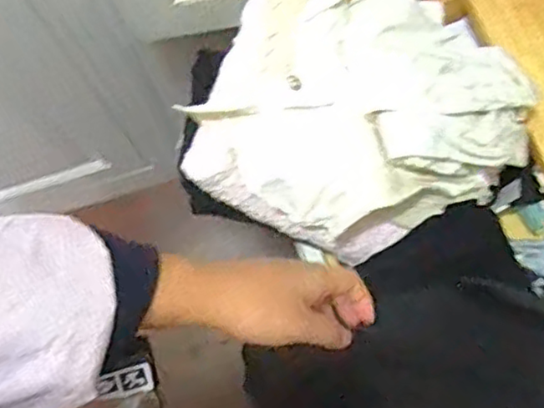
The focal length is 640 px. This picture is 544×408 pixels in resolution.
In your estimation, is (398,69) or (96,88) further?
(96,88)

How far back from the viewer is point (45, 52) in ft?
2.496

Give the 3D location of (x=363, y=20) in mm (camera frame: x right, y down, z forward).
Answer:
(83, -168, 577)

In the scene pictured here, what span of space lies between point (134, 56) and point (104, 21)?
6.3cm

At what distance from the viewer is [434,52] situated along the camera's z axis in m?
0.583

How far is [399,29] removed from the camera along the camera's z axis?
0.582 m

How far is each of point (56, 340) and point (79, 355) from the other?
0.014 metres

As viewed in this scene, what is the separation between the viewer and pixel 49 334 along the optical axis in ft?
1.053

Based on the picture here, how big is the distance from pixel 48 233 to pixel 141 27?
449mm

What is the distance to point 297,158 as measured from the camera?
22.23 inches

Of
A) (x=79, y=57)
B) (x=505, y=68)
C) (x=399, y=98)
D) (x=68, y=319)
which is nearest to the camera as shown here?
(x=68, y=319)

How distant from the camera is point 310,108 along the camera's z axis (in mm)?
566

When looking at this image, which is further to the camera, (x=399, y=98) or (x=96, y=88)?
(x=96, y=88)

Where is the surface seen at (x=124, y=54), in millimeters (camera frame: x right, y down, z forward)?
(-176, -179, 772)

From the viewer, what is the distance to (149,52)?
77.4cm

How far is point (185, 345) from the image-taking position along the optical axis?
1.187 meters

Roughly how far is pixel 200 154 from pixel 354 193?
0.481 feet

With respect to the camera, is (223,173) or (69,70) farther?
(69,70)

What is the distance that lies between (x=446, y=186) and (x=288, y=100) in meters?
0.182

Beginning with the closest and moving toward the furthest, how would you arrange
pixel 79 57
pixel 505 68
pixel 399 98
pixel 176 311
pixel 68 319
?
pixel 68 319 → pixel 176 311 → pixel 399 98 → pixel 505 68 → pixel 79 57

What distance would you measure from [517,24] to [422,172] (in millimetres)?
273

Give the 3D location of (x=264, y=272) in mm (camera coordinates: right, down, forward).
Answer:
(-5, 44, 409)

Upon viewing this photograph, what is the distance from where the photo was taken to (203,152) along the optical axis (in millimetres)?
590
